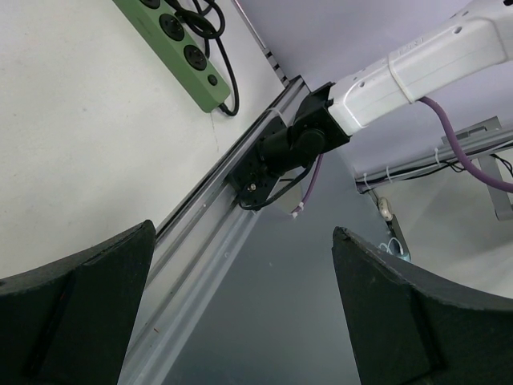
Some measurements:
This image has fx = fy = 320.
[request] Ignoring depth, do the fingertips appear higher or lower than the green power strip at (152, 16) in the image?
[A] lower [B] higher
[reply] A
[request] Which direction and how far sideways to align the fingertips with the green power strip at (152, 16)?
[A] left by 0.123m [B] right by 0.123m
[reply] A
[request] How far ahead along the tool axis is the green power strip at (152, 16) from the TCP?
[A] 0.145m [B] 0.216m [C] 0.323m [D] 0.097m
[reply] C
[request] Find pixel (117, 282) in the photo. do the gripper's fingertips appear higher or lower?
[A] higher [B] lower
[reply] A
